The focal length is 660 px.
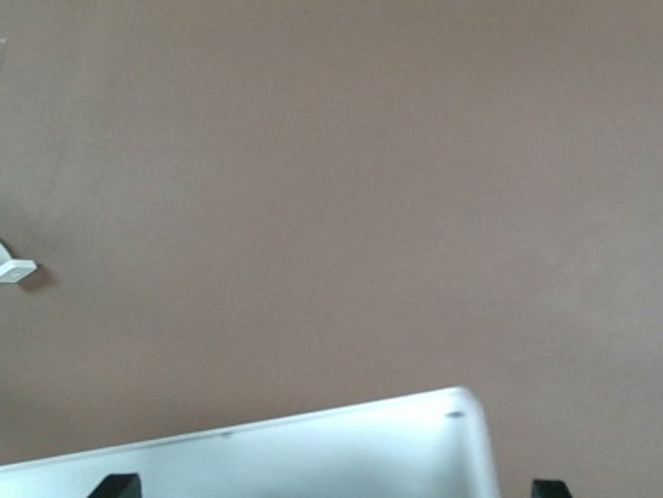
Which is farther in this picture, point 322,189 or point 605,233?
point 322,189

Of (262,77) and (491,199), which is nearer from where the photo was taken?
(491,199)

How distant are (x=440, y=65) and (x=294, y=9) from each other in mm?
127

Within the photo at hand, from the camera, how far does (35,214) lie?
0.55 metres

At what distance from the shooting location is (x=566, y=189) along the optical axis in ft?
1.50

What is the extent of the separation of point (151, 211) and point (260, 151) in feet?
0.32

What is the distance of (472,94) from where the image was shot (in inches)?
19.06

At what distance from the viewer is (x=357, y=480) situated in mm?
251

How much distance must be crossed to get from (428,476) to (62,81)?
0.47m

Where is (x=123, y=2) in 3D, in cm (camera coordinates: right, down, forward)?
(-17.3, -20.6, 56.6)

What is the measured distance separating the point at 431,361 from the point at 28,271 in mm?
324

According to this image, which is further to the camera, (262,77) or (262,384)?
(262,77)

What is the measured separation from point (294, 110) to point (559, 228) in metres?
0.22

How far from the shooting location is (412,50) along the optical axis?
0.50m

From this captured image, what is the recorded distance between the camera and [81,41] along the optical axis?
1.868 ft

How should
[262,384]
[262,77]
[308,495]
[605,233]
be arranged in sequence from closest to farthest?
[308,495] < [605,233] < [262,384] < [262,77]

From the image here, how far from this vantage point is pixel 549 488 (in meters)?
0.14

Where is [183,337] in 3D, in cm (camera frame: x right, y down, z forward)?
(-11.0, 6.7, 50.5)

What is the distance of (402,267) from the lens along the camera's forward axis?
475 millimetres

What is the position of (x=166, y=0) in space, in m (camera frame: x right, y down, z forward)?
(-0.135, -0.205, 0.557)

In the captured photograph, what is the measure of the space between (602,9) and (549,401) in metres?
0.29

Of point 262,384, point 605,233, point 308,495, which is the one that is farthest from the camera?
point 262,384

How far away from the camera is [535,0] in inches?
19.08
